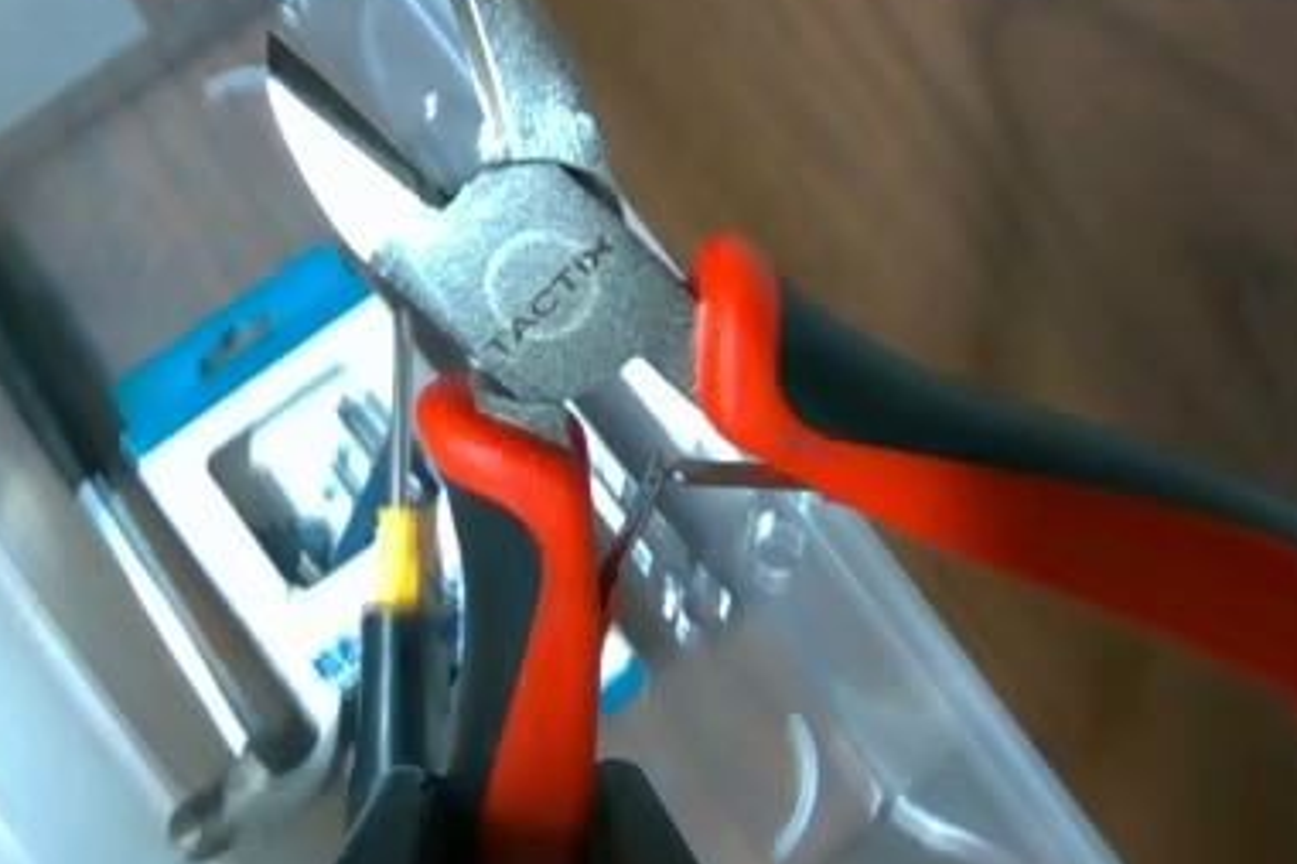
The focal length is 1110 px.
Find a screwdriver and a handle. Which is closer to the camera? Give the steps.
Screwdriver: at (390, 630), depth ≈ 27.3 cm
Handle: at (527, 688), depth ≈ 8.7 cm
Comparison: 8.7 < 27.3
Answer: handle
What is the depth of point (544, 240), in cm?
8.9
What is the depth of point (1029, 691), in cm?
32.0
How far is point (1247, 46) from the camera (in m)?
0.336
